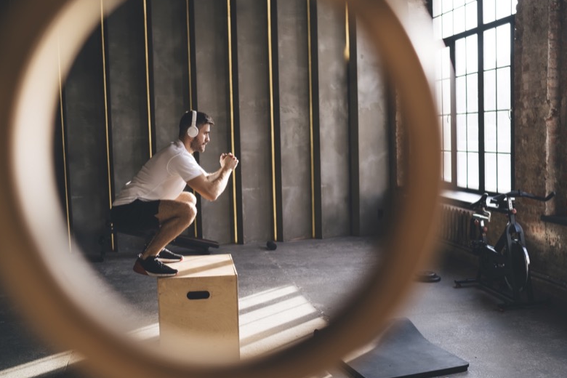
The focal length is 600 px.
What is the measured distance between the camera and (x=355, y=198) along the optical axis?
25.3ft

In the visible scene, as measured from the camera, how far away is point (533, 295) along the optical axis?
4.57 metres

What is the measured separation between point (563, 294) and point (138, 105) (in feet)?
16.4

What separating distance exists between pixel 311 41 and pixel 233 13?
40.2 inches

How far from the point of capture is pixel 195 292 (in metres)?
3.33

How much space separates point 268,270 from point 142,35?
3253mm

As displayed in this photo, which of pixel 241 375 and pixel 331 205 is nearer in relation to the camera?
pixel 241 375

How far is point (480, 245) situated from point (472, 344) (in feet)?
5.02

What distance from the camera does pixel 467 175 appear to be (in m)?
6.62

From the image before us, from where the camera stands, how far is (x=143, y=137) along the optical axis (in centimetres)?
721

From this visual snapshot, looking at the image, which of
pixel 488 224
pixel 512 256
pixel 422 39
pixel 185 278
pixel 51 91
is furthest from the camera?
pixel 488 224

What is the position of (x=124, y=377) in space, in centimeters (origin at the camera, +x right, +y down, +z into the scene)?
(-36, 43, 137)

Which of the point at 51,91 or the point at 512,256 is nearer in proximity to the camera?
the point at 51,91

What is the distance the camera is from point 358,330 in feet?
4.50

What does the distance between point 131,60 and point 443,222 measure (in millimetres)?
4050

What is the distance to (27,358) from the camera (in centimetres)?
369

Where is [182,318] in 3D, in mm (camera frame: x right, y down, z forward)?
(-560, 717, 3320)

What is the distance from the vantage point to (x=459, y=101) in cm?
667

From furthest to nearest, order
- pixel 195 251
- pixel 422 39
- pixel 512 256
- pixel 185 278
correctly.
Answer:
pixel 195 251
pixel 512 256
pixel 185 278
pixel 422 39

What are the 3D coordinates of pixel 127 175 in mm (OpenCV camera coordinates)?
(-1850, -159, 7174)

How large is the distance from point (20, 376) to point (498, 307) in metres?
3.26

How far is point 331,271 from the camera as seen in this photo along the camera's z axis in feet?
19.2

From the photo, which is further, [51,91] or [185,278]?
[185,278]
